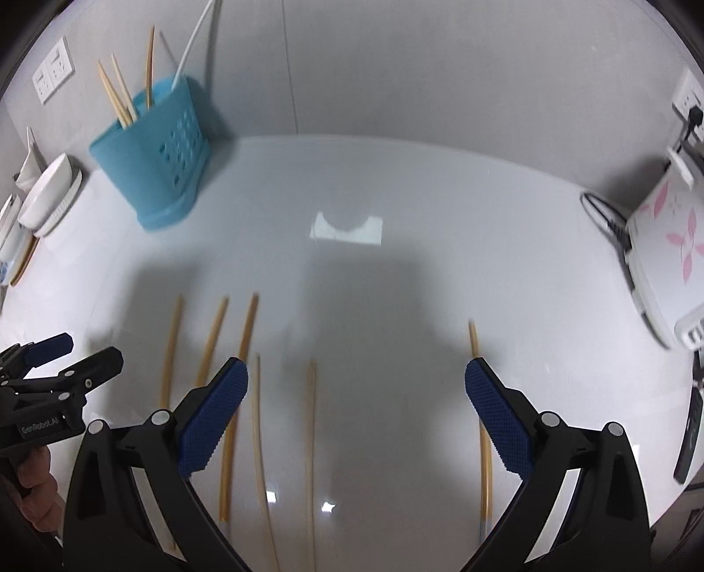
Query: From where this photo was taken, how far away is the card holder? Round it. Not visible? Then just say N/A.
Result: N/A
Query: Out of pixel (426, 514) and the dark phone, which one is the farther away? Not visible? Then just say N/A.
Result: N/A
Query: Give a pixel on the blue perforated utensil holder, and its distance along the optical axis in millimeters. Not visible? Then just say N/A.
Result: (154, 154), 172 millimeters
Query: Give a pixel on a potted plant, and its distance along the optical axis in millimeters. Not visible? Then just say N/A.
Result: N/A
